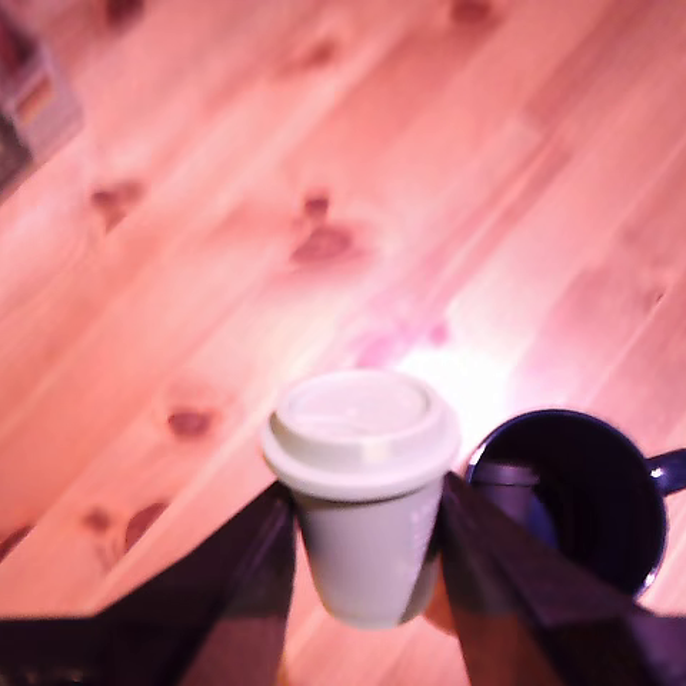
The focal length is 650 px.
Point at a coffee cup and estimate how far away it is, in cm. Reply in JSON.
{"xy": [360, 442], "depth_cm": 10.1}
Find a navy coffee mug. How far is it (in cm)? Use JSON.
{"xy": [596, 508], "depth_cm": 30.4}
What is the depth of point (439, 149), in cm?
41.0
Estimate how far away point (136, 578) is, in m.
0.334
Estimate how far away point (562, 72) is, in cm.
42.8
